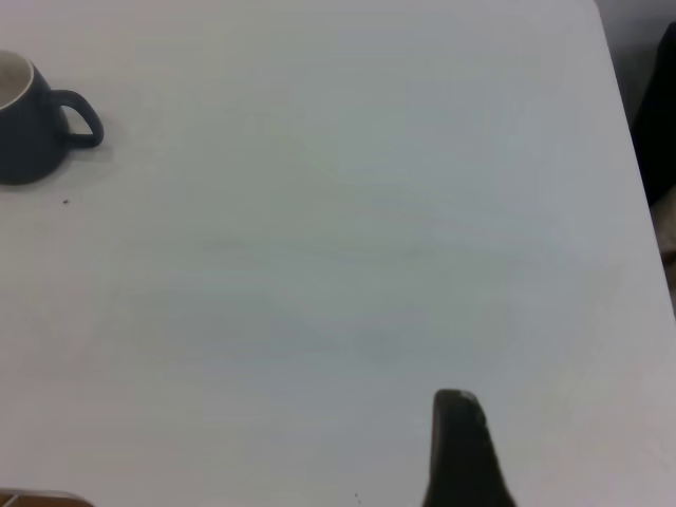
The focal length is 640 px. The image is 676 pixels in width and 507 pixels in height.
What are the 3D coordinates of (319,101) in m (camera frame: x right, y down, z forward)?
(-0.012, -0.149, 0.609)

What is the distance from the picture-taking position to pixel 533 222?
544 millimetres

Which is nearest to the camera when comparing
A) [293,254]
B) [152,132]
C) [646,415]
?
[646,415]

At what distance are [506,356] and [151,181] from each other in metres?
0.33

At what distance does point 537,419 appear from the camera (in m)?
0.46

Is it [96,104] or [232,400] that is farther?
[96,104]

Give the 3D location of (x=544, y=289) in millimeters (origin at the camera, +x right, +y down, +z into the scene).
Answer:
(169, 25, 513)

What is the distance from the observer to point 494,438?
45.6 centimetres

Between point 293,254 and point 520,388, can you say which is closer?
point 520,388

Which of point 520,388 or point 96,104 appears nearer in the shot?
point 520,388

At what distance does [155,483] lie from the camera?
1.446ft

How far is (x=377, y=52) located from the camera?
0.64m

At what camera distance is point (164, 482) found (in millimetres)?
441

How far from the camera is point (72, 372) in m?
0.48

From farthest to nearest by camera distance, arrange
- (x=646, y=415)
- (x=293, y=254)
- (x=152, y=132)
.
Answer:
(x=152, y=132), (x=293, y=254), (x=646, y=415)

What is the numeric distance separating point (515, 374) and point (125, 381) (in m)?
0.29

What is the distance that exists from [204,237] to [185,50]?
0.722 feet

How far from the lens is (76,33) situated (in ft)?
2.14

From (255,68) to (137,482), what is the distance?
392mm

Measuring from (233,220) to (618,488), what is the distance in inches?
13.84

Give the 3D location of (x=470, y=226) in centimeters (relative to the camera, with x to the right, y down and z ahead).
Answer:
(11.6, -2.7, 54.2)

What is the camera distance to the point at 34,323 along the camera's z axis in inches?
19.60

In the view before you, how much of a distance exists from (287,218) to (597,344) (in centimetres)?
26.4
